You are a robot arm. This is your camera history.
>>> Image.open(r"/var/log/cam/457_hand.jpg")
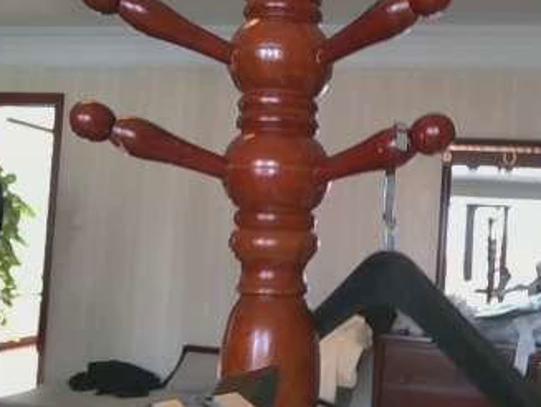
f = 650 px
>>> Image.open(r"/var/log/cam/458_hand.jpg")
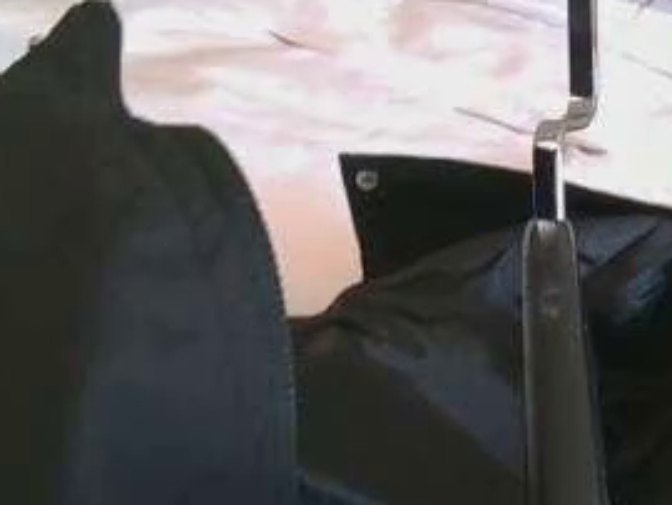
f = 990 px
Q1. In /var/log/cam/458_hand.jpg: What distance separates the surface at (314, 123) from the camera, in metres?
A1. The depth is 0.74 m.

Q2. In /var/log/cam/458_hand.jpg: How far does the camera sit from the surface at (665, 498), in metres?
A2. Maybe 0.32 m.

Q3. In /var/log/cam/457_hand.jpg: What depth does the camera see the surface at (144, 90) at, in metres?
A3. Maybe 4.21 m.

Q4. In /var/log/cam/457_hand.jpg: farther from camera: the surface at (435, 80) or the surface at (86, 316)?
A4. My answer is the surface at (86, 316).

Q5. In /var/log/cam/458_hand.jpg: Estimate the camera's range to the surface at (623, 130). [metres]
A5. Somewhere near 0.85 m.

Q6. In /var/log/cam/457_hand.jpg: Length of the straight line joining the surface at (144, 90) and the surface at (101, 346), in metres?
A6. Estimated: 1.59 m.

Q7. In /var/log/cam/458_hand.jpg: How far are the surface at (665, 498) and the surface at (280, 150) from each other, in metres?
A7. Just about 0.42 m.

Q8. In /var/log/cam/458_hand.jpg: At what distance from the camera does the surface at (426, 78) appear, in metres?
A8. Looks like 0.93 m.

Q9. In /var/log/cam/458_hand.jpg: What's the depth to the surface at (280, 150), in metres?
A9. Roughly 0.68 m.

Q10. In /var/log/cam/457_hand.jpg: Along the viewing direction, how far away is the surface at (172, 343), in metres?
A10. Approximately 3.98 m.

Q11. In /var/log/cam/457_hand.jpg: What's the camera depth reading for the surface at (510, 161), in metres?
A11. That's 3.35 m.

